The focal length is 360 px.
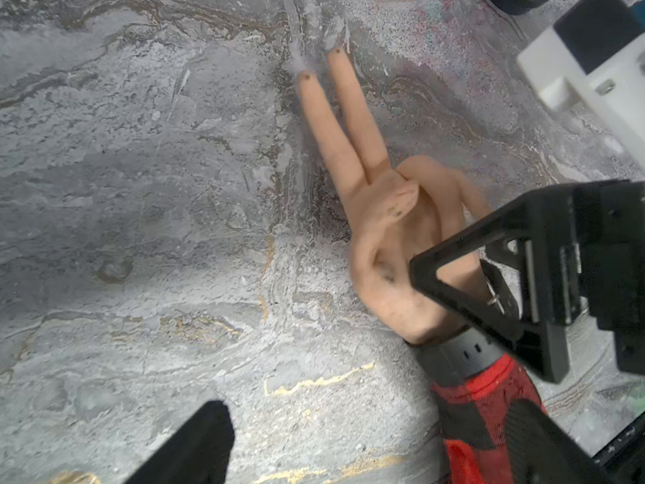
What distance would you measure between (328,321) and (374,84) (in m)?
0.15

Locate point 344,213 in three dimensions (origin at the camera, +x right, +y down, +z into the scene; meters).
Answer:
(0.015, -0.018, 0.234)

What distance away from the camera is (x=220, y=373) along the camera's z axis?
210mm

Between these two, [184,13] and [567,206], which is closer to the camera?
[567,206]

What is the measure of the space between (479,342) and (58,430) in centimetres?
21.2

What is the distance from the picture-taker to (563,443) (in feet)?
0.24

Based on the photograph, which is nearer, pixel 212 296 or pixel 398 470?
pixel 212 296

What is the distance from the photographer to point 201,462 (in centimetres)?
8.9

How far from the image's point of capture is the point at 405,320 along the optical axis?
8.14 inches

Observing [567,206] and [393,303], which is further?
[393,303]

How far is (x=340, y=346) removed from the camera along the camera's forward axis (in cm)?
23.1

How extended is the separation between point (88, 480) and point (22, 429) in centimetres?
3.6

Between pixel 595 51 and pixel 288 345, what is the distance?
217 millimetres

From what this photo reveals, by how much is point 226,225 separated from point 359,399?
0.13m

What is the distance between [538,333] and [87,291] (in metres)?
0.21

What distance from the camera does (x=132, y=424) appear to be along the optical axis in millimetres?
198

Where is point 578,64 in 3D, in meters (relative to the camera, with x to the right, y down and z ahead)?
(0.127, -0.083, 0.160)

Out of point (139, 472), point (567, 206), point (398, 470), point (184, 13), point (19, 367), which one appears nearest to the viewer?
point (139, 472)

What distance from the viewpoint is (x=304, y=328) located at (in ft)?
0.74

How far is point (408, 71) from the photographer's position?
0.25m

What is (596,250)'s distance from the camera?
12.9 centimetres

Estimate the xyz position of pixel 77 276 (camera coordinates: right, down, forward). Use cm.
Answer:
(-11.5, 1.4, 19.2)

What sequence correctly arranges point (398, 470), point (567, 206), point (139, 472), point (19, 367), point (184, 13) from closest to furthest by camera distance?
point (139, 472) → point (567, 206) → point (19, 367) → point (184, 13) → point (398, 470)
